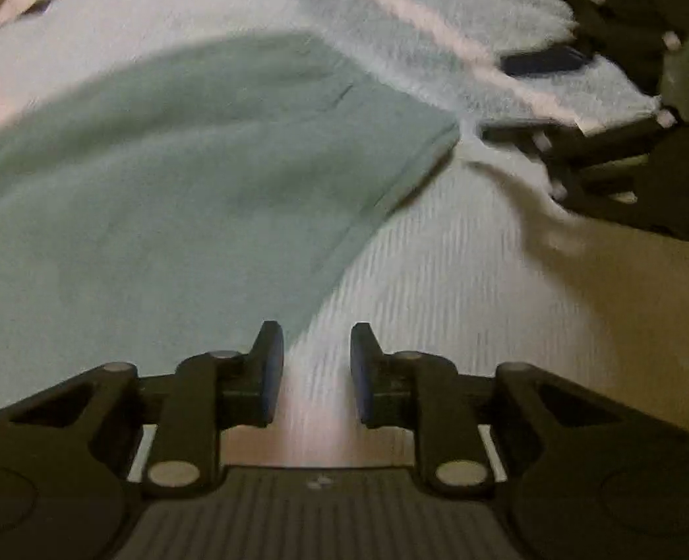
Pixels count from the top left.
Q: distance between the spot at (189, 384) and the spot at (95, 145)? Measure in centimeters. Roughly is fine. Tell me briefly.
About 22 centimeters, straight-line.
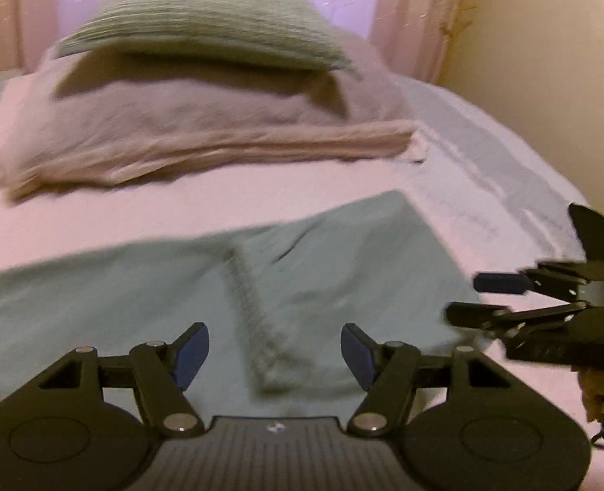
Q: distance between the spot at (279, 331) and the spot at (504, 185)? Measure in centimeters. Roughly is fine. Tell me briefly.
About 66 centimeters, straight-line.
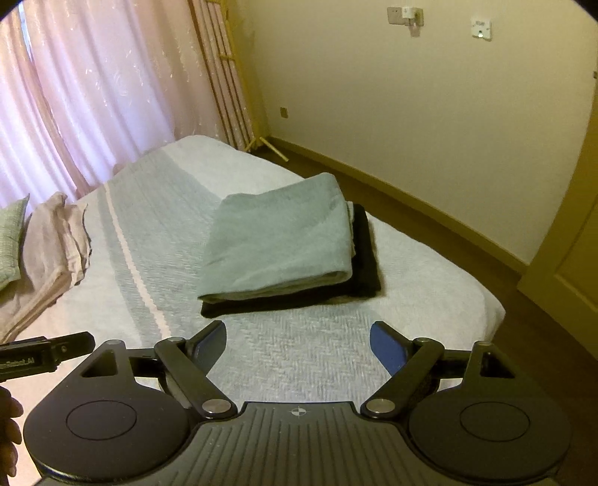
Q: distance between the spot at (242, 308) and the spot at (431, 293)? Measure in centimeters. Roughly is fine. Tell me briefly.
About 30 centimeters, straight-line.
